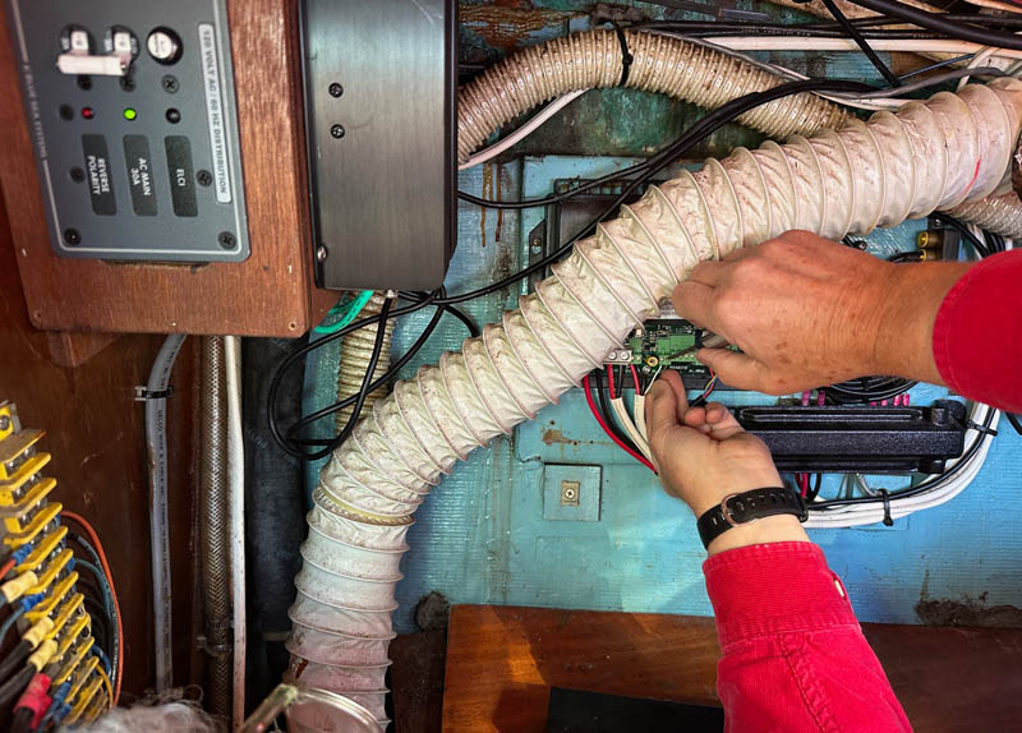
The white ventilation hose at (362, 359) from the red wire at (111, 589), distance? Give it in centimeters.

31 cm.

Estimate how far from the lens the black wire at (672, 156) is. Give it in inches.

31 in.

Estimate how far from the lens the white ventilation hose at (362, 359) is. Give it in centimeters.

83 cm.

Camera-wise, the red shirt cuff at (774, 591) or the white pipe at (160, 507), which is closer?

The red shirt cuff.

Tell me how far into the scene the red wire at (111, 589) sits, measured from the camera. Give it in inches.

24 in.

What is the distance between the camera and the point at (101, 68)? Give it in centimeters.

51 cm.

